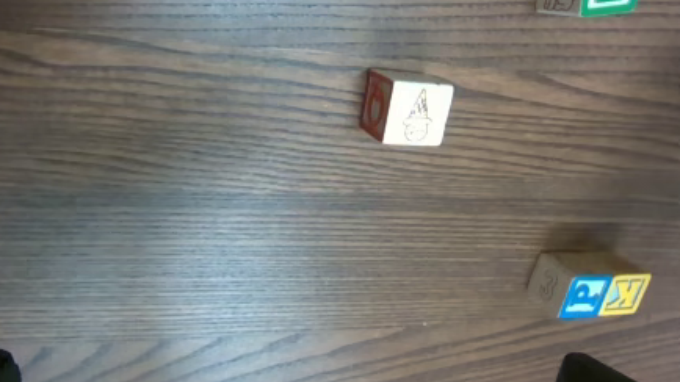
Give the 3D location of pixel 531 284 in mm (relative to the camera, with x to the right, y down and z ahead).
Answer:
(124, 61, 349)

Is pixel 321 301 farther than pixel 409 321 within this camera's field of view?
No

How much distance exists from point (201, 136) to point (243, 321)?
0.371 feet

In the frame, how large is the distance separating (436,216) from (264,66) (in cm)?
13.5

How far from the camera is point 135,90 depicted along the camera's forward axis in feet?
0.721

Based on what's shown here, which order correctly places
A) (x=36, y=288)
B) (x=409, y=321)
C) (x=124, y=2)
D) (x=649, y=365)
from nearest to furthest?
(x=124, y=2), (x=36, y=288), (x=409, y=321), (x=649, y=365)

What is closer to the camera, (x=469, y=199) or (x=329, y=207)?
(x=329, y=207)

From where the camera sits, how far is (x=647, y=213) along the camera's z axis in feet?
1.180

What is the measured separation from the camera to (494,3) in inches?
10.36

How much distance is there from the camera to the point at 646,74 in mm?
312

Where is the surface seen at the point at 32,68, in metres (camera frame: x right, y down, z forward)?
(-0.130, -0.052, 0.202)

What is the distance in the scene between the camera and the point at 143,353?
274 millimetres

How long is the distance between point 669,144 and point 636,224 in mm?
55

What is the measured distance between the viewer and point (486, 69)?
27.6 cm

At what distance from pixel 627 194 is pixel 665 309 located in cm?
12.1

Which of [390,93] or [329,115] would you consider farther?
[329,115]

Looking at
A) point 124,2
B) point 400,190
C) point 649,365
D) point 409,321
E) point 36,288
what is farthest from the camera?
point 649,365

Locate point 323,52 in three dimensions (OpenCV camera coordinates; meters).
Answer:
(-0.009, -0.066, 0.243)

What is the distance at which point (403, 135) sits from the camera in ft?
0.788

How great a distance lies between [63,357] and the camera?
259mm

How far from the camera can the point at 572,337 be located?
388 millimetres

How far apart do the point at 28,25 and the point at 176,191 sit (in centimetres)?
9.6

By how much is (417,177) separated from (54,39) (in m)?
0.192
